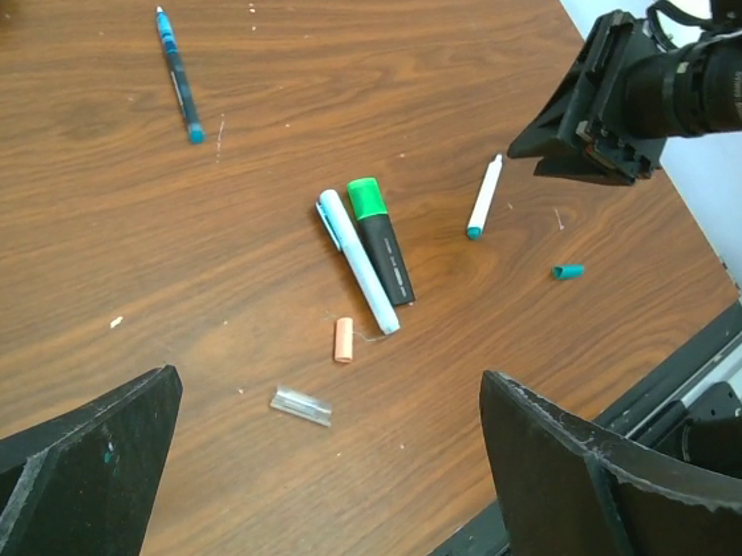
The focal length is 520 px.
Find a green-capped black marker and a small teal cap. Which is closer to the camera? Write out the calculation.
Green-capped black marker: pixel (364, 193), depth ≈ 40.8 cm
Small teal cap: pixel (564, 272), depth ≈ 48.5 cm
Comparison: 40.8 < 48.5
Answer: green-capped black marker
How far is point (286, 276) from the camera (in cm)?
37.5
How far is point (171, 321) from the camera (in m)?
0.331
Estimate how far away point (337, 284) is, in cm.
39.1
